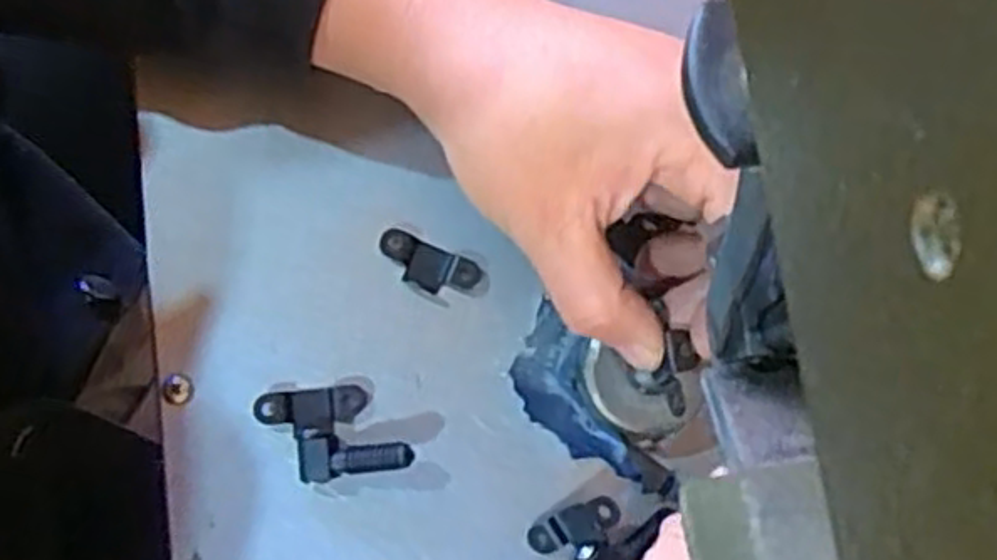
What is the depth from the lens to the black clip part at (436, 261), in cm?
33.8
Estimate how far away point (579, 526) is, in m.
0.317
